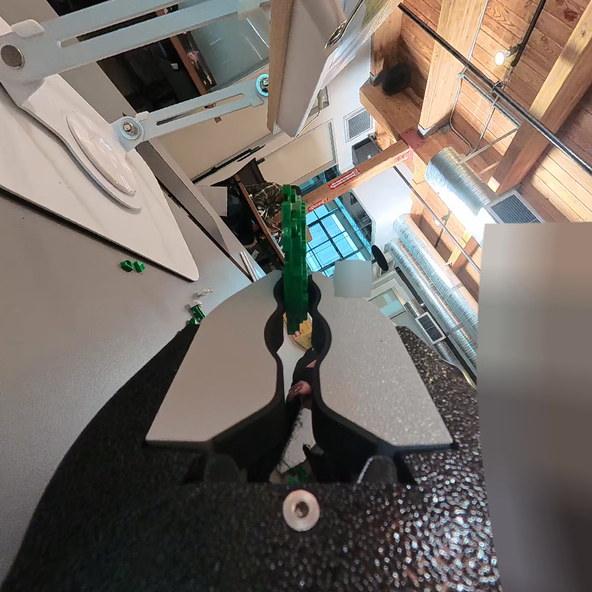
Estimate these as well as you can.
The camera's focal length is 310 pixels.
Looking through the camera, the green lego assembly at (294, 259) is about 110 millimetres away.
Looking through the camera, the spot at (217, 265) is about 441 millimetres away.
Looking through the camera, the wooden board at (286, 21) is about 147 millimetres away.
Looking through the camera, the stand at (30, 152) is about 160 millimetres away.
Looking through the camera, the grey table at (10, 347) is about 103 millimetres away.
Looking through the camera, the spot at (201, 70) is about 1646 millimetres away.
